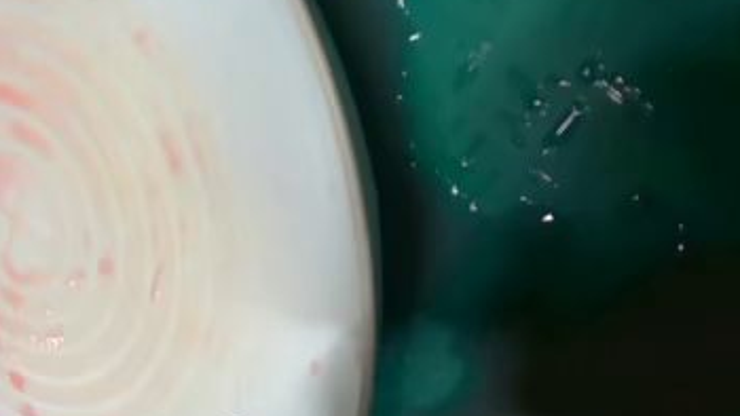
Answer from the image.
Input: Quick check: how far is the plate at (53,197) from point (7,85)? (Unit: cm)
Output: 2.5 centimeters
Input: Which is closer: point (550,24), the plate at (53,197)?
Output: point (550,24)
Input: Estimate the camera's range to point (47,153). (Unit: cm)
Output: 13.7 centimeters
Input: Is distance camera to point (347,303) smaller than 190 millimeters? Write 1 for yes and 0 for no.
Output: 1
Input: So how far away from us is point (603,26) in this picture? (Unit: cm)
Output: 9.0 centimeters
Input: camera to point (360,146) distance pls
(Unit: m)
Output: 0.108 meters
